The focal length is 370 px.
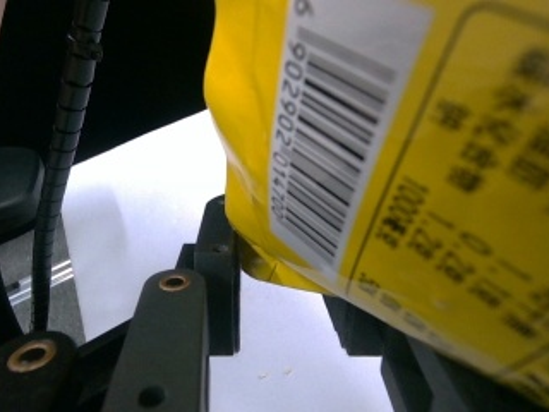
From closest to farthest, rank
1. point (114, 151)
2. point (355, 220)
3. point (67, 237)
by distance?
point (355, 220) < point (67, 237) < point (114, 151)

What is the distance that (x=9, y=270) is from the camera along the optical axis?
3.661 ft

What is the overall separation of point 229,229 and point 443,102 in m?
0.063

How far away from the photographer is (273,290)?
0.784ft

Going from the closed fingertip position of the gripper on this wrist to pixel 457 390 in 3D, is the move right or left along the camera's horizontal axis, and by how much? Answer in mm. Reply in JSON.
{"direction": "right", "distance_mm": 26}

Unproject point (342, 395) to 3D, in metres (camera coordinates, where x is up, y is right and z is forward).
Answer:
(-0.096, 0.034, 0.189)

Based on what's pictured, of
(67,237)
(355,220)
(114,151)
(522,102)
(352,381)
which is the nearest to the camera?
(522,102)

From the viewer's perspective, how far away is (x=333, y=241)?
0.216 feet

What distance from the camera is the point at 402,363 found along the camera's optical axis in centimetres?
7.9

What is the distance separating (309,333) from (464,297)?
172mm

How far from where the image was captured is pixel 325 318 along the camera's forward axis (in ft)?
0.722

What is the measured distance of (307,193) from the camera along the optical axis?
0.064 metres

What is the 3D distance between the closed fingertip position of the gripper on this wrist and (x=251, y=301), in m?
0.134

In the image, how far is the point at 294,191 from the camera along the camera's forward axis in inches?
2.63

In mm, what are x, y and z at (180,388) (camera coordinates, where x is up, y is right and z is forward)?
(-26, -13, 52)

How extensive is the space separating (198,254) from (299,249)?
2.5 centimetres

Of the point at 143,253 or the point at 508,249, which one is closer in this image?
the point at 508,249

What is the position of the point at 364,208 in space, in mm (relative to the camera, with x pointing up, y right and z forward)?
(0, 14, 58)

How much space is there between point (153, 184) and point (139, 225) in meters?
0.049

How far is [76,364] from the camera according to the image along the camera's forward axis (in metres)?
0.061

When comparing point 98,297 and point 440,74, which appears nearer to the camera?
point 440,74

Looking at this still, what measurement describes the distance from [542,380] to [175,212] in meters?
0.277

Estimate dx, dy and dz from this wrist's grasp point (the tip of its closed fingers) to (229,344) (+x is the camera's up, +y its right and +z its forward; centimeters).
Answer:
(-2.3, -1.2, -2.7)

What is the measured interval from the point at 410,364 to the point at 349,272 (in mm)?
27

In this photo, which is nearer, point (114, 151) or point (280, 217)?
point (280, 217)

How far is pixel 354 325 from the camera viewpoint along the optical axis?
0.089 meters

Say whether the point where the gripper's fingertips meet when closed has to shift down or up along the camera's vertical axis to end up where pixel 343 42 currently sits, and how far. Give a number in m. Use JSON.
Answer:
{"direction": "up", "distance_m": 0.029}
